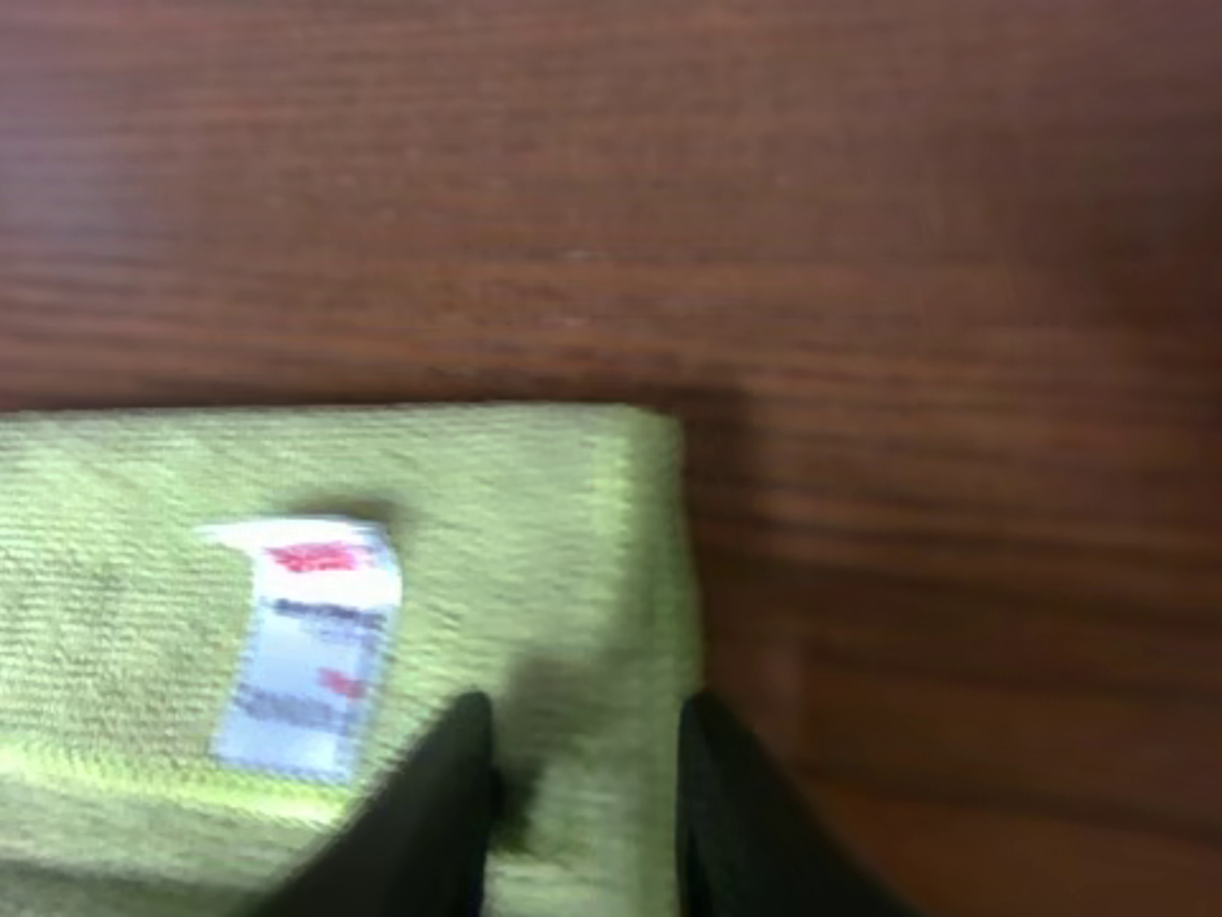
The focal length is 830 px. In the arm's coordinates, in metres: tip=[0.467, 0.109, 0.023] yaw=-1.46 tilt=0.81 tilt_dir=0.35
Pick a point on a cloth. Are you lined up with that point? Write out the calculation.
Cloth: at (16, 612)
Going straight down, the gripper lands at: (584, 758)
Offset right in the picture ≈ -0.091 m
Offset up in the picture ≈ 0.020 m
Picture right, in the arm's axes = (cos(yaw), sin(yaw)) = (cos(-1.46), sin(-1.46)) = (0.111, -0.994)
Picture up, in the arm's axes = (-sin(yaw), cos(yaw)) = (0.994, 0.111)
Move = offset right × picture right + offset up × picture up = -0.091 × (0.111, -0.994) + 0.020 × (0.994, 0.111) = (0.010, 0.093) m
Goal = tip + move = (0.467, 0.109) + (0.010, 0.093) = (0.477, 0.202) m
Length of the move = √(0.010² + 0.093²) = 0.094 m
Lined up (within 0.02 m)? 0.094 ≥ 0.02, so no
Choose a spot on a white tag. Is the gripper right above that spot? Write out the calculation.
White tag: at (327, 582)
Going straight down, the gripper lands at: (584, 758)
Offset right in the picture ≈ -0.037 m
Offset up in the picture ≈ 0.022 m
Picture right, in the arm's axes = (cos(yaw), sin(yaw)) = (cos(-1.46), sin(-1.46)) = (0.111, -0.994)
Picture up, in the arm's axes = (-sin(yaw), cos(yaw)) = (0.994, 0.111)
Move = offset right × picture right + offset up × picture up = -0.037 × (0.111, -0.994) + 0.022 × (0.994, 0.111) = (0.018, 0.039) m
Goal = tip + move = (0.467, 0.109) + (0.018, 0.039) = (0.485, 0.148) m
Length of the move = √(0.018² + 0.039²) = 0.043 m
Lined up (within 0.02 m)? 0.043 ≥ 0.02, so no
